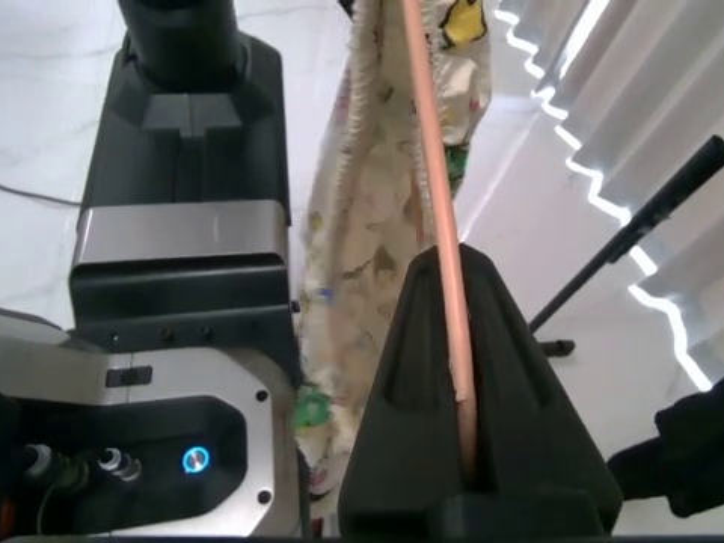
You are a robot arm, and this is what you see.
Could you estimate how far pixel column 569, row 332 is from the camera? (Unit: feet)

Roughly 4.4 ft from the viewpoint.

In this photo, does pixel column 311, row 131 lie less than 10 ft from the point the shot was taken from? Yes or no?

Yes

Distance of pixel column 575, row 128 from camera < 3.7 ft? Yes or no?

No

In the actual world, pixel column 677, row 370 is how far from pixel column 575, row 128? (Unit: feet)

~3.1 ft

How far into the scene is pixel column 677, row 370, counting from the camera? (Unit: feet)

Pixel column 677, row 370 sits about 4.3 ft away.

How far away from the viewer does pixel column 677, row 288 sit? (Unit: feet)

The depth is 4.5 ft.

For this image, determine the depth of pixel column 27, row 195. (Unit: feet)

I'd estimate 3.9 ft.

